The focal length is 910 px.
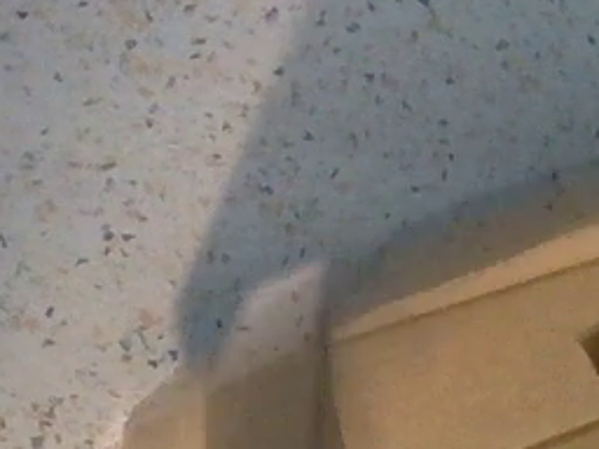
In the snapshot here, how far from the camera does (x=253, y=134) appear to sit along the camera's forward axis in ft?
0.67

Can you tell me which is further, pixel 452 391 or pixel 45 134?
pixel 452 391

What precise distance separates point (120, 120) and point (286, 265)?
0.05 metres

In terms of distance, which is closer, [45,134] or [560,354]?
[45,134]

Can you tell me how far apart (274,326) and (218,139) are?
4.3 centimetres

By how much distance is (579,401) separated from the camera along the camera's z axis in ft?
0.71

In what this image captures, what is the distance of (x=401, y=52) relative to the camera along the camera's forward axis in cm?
22.0

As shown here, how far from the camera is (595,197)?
0.23 meters

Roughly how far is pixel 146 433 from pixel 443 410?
2.67 inches

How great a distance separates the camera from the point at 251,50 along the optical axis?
0.21 metres

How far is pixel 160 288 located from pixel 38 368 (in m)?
0.03

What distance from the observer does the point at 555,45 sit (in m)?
0.23

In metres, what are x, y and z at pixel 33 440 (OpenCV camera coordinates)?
(-0.054, 0.044, 0.179)

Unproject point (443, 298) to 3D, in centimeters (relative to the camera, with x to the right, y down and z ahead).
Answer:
(3.3, 1.7, 21.2)

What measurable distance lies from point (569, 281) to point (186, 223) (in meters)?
0.09

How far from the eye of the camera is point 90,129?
192 millimetres

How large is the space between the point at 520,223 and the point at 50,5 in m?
0.12

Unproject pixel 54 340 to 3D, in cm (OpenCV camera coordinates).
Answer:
(-5.0, 2.4, 18.3)

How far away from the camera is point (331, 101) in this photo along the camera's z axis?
0.696 feet

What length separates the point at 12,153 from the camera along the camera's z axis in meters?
0.19
